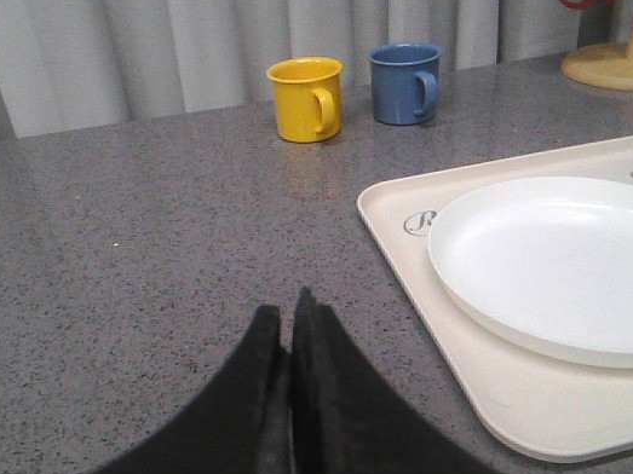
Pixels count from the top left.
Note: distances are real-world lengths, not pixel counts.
How far is pixel x=518, y=155 from pixel x=213, y=281? Tell me briefly.
About 30.4 cm.

which of pixel x=255, y=387 and pixel x=78, y=35 does the camera see from farther away
Tell me briefly.
Pixel x=78, y=35 lies farther out.

Tell me the distance from the camera to pixel x=213, y=281. Tell me briefly.
The camera is 41.2 cm from pixel x=213, y=281.

